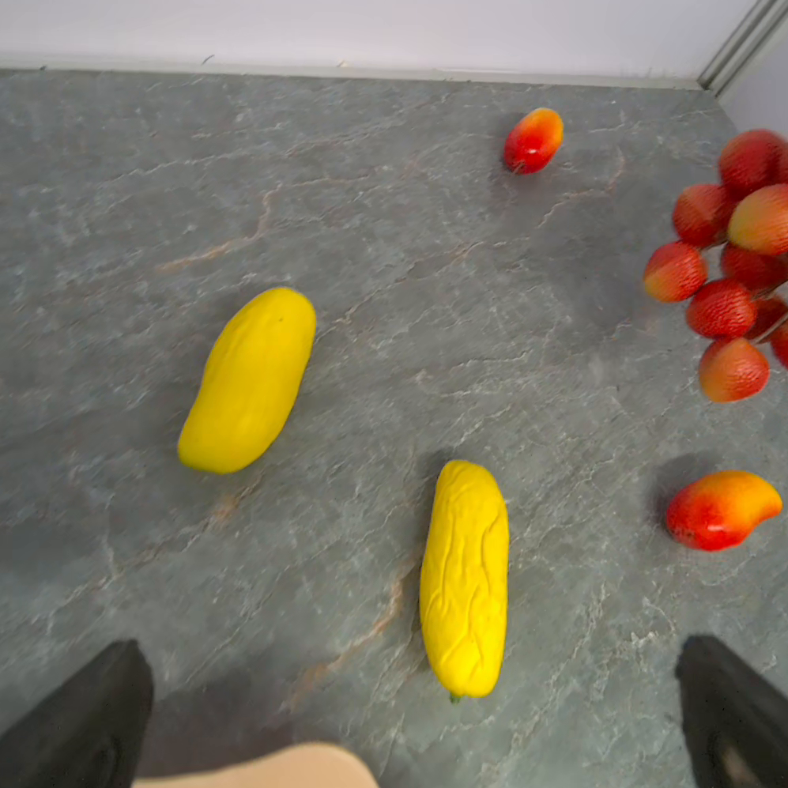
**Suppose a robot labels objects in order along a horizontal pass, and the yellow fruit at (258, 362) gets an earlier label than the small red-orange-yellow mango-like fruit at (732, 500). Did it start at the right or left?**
left

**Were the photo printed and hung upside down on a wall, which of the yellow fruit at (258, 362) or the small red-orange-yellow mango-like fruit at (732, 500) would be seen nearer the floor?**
the yellow fruit

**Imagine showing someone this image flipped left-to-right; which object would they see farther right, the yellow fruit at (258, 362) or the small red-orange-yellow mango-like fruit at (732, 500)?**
the yellow fruit

